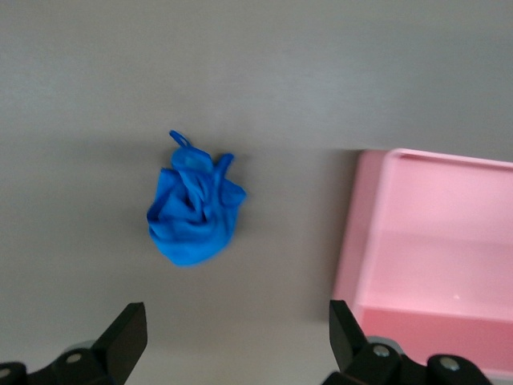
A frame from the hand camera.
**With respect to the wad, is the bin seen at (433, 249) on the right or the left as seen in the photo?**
right

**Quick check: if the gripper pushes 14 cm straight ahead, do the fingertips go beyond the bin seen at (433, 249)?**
nope

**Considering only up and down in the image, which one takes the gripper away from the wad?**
down

